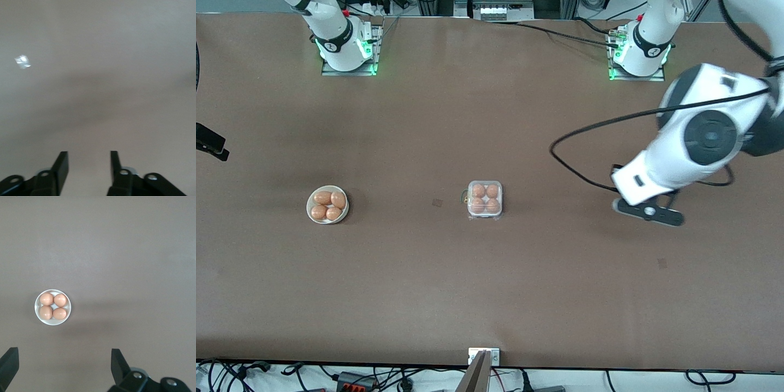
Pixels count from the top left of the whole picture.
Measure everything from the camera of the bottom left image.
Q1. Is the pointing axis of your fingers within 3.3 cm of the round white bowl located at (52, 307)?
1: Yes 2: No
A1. 2

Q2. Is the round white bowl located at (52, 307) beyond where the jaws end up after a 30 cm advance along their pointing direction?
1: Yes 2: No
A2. 1

